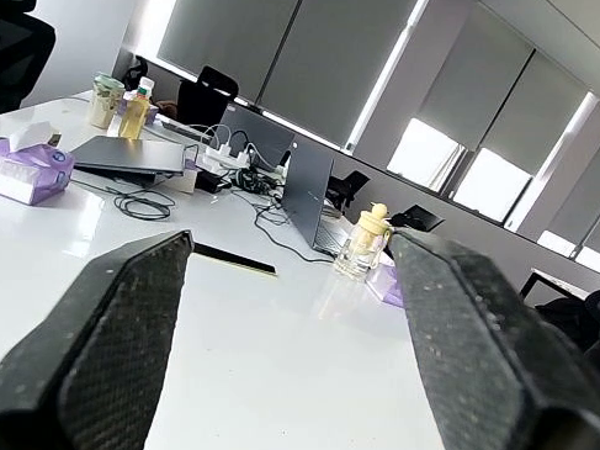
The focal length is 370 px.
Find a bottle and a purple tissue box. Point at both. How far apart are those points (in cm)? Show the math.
Bottle: at (360, 253), depth ≈ 84.8 cm
Purple tissue box: at (28, 175), depth ≈ 52.9 cm
Gap across the image ≈ 55.3 cm
Depth gap = 84.8 - 52.9 = 31.9 cm
Distance = √(gap across the image² + depth gap²) = √(55.3² + 31.9²) = 63.8 cm
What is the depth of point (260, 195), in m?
1.254
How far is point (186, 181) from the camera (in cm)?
91.2
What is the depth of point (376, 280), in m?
0.863
